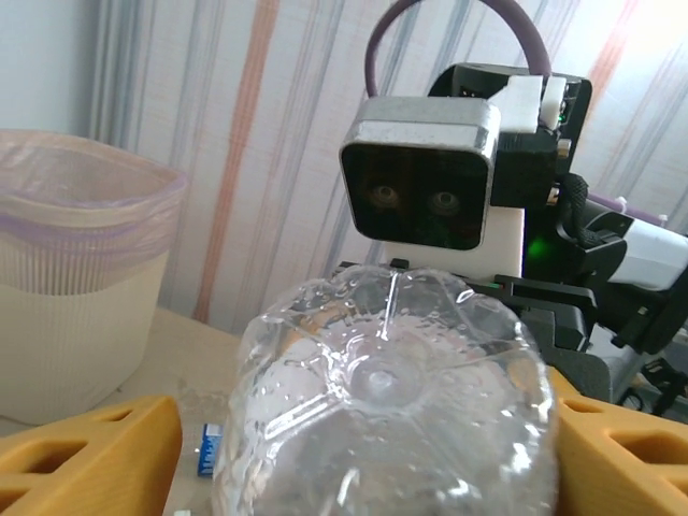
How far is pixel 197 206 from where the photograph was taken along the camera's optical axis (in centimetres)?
80.6

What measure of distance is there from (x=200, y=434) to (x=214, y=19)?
654mm

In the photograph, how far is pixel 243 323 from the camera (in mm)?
865

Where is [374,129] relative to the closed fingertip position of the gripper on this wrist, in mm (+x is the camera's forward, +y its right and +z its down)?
(26, 9, -70)

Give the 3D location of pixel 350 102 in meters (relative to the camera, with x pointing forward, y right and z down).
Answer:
(0.699, 0.019, -0.255)

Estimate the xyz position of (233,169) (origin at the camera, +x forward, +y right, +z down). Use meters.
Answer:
(0.770, -0.195, -0.158)

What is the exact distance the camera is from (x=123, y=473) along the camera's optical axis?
2.83 inches

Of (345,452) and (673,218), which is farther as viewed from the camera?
(673,218)

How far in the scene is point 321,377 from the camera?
0.077m

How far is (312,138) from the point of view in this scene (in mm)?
728

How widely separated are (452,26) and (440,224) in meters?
0.622

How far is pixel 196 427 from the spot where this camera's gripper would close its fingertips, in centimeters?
56.5

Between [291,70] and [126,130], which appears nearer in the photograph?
[291,70]

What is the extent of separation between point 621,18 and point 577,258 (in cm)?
57.2

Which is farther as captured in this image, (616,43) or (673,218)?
(673,218)

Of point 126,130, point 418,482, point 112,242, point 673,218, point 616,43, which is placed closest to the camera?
point 418,482

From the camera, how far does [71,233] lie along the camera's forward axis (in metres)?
0.409

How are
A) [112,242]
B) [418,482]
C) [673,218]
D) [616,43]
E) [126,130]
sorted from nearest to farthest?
[418,482] < [112,242] < [616,43] < [673,218] < [126,130]

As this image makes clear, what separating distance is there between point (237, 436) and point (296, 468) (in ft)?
0.042

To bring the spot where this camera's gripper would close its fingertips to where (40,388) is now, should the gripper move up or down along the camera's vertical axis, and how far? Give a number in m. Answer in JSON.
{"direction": "down", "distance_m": 0.124}

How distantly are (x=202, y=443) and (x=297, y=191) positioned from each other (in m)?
0.438

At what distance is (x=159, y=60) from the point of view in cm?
73.4

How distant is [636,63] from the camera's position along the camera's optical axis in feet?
1.999

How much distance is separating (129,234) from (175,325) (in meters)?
0.353

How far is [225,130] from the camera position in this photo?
75.2 cm

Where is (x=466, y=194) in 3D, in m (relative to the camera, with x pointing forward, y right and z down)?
(0.123, 0.037, -0.018)

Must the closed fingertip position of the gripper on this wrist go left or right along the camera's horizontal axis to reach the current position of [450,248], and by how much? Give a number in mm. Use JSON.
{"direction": "right", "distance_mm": 38}
